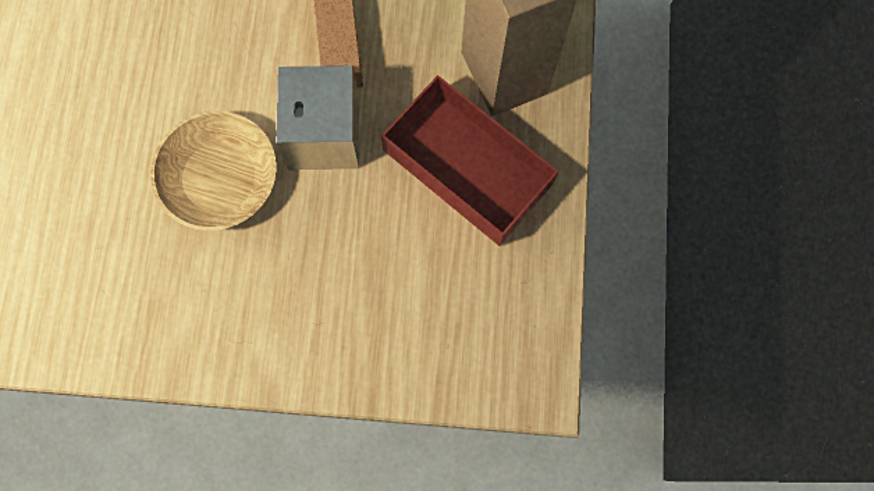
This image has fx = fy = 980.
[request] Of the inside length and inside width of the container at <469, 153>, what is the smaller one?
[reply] ~7cm
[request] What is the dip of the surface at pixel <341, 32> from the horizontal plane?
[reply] ~0°
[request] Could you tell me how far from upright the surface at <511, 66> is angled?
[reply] ~0°
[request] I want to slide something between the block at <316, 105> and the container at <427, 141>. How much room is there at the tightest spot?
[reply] ~2cm
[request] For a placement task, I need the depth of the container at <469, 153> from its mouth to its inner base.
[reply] ~3cm
